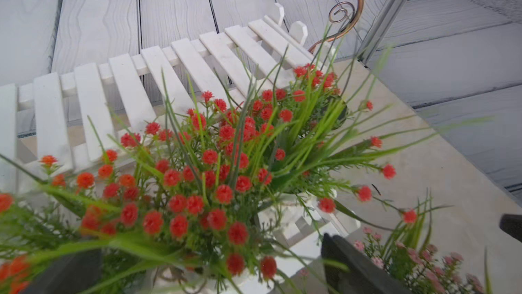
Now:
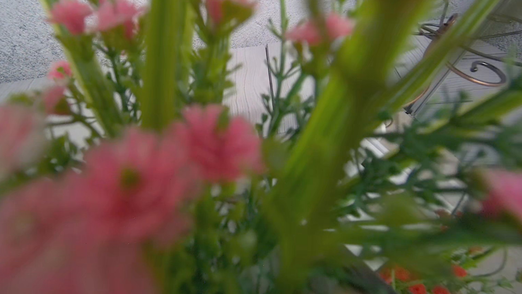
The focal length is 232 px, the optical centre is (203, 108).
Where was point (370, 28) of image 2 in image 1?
moved
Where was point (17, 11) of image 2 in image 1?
out of view
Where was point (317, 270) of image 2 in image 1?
moved
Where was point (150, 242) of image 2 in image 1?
moved
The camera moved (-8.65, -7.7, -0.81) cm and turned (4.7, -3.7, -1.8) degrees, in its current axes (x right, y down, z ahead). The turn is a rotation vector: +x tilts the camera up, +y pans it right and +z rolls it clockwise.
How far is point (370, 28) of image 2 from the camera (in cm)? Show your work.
Same point in image 1: it moved, so can't triangulate
Depth by eye ≈ 4.0 cm
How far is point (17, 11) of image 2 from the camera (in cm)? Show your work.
Same point in image 1: out of view, so can't triangulate
Depth by eye ≈ 28.7 cm
